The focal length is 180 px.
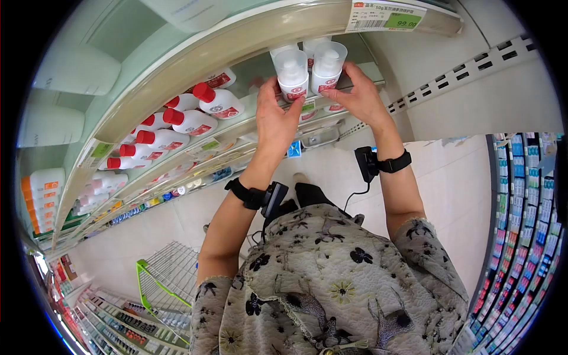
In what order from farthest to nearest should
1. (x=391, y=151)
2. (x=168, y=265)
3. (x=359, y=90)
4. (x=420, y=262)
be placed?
(x=168, y=265)
(x=391, y=151)
(x=359, y=90)
(x=420, y=262)

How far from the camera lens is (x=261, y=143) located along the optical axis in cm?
28.3

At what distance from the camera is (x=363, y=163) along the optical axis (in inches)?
13.47

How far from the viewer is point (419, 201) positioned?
0.299 meters

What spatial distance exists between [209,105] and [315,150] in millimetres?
1038

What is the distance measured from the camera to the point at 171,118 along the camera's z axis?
215mm

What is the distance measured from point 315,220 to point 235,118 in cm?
25.1

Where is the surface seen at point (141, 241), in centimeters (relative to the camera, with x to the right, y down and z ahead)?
(-171.7, 67.6, 145.7)

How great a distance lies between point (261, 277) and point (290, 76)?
27.5 centimetres

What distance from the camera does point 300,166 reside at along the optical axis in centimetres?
128.5

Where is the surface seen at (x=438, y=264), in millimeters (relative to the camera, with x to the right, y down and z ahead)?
(198, 111, 166)

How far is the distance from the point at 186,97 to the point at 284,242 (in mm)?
294

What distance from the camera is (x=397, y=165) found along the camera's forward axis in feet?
0.957

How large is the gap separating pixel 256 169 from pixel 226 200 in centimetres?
7.3

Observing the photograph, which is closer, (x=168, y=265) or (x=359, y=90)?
(x=359, y=90)

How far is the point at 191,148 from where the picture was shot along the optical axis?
352mm

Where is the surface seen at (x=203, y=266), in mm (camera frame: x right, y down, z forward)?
(-148, 142, 257)

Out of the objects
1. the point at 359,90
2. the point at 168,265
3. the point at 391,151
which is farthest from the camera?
the point at 168,265

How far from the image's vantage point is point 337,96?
0.907ft

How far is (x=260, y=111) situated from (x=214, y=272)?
0.274m

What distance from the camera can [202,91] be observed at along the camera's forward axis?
206 millimetres

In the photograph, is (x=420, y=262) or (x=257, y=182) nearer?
(x=420, y=262)
